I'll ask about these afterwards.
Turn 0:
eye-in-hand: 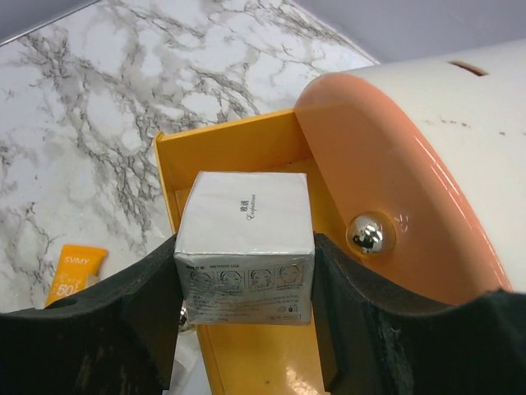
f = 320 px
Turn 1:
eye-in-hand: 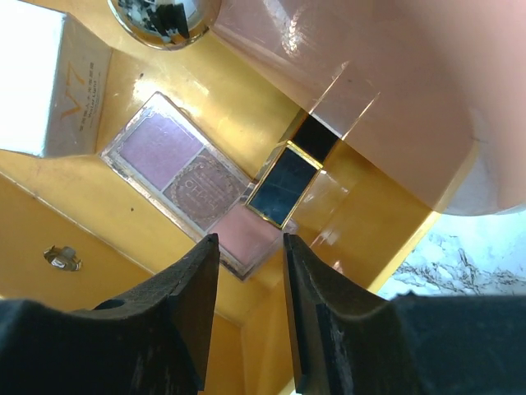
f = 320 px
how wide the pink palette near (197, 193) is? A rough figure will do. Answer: 2 inches
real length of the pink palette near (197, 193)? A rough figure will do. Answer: 4 inches
